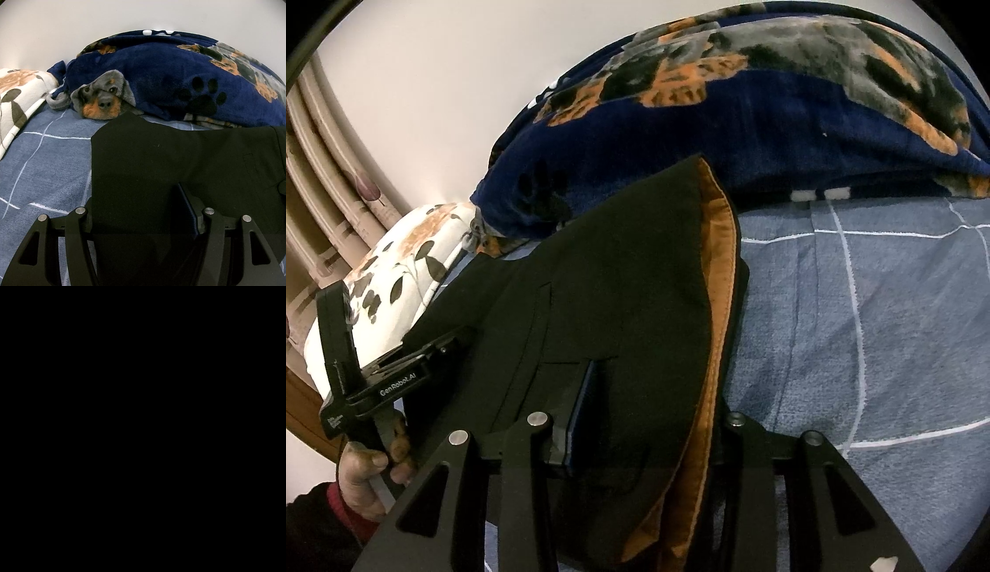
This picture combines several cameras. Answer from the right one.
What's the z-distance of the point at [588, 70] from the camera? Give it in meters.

0.260

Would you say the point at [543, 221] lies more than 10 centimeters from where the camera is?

Yep

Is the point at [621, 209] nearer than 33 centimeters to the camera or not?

Yep

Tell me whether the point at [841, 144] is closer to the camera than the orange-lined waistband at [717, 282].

Nope

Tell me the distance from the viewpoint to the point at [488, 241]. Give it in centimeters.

33.6

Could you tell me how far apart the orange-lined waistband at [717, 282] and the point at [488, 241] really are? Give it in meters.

0.333

